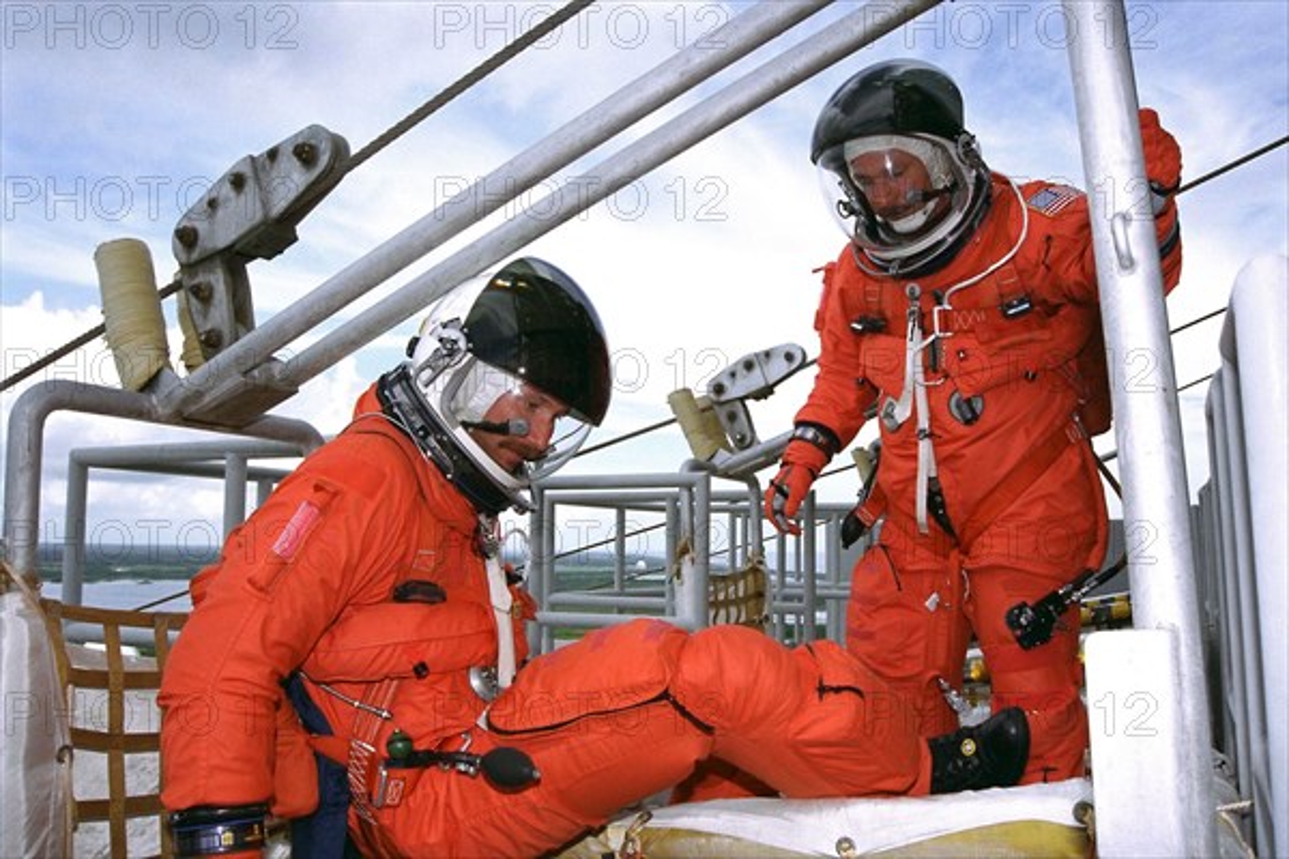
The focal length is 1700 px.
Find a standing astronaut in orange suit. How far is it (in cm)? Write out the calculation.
Position in the image: (959, 396)
Edge pixels: (933, 67), (1030, 776)
Span in the image = √((1030 - 933)² + (776 - 67)²) = 716 px
True span ≈ 153.1 cm
Distance from the camera = focal length · true span / span in the image = 1700 · 153.1 / 716 = 363.5 cm
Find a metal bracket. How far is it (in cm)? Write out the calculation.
Position in the image: (250, 228)
Edge pixels: (192, 321), (319, 125)
Span in the image = √((319 - 192)² + (321 - 125)²) = 234 px
True span ≈ 44.8 cm
Distance from the camera = focal length · true span / span in the image = 1700 · 44.8 / 234 = 325.5 cm
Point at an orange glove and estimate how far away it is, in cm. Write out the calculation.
Position in the image: (1163, 192)
Edge pixels: (1152, 110), (1171, 290)
Span in the image = √((1171 - 1152)² + (290 - 110)²) = 181 px
True span ≈ 32.5 cm
Distance from the camera = focal length · true span / span in the image = 1700 · 32.5 / 181 = 305.2 cm
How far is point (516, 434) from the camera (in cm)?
316.5
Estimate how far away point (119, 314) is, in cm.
323.1
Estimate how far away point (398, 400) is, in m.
3.141
